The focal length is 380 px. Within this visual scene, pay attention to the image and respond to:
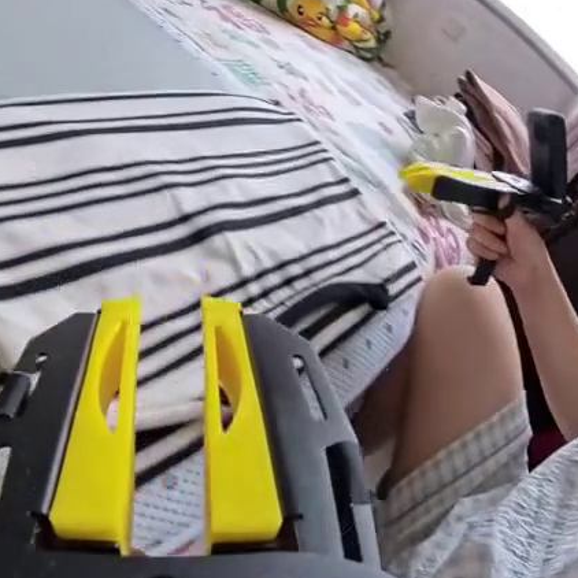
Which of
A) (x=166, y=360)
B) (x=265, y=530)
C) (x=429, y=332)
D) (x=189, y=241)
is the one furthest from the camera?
(x=429, y=332)

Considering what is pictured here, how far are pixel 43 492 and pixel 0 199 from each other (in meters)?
0.291

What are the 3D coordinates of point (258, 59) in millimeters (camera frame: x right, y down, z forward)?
(-44, -544, 831)

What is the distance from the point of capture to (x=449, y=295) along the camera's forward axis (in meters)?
0.621

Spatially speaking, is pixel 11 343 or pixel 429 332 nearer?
pixel 11 343

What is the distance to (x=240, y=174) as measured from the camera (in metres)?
0.454

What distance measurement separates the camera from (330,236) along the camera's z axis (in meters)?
0.485

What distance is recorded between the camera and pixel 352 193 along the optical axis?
1.874ft

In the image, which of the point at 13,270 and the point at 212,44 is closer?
the point at 13,270

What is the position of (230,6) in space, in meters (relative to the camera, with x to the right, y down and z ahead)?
(-0.133, -0.960, 1.103)

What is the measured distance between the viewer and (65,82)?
1.326 feet

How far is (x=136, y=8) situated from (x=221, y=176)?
0.617 metres

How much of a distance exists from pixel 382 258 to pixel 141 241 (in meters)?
0.328

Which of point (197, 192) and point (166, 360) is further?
point (197, 192)

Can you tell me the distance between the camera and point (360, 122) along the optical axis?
94.2cm

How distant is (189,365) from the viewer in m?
0.287

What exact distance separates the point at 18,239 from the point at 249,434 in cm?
26.5

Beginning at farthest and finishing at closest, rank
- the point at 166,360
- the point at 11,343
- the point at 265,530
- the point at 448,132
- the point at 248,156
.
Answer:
1. the point at 448,132
2. the point at 248,156
3. the point at 166,360
4. the point at 11,343
5. the point at 265,530

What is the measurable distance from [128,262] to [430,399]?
0.526 m

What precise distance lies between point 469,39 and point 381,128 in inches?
45.59

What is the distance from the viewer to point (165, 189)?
1.196ft

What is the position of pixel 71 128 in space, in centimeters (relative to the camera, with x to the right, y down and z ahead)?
(-22.2, -17.7, 34.3)

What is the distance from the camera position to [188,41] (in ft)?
2.292
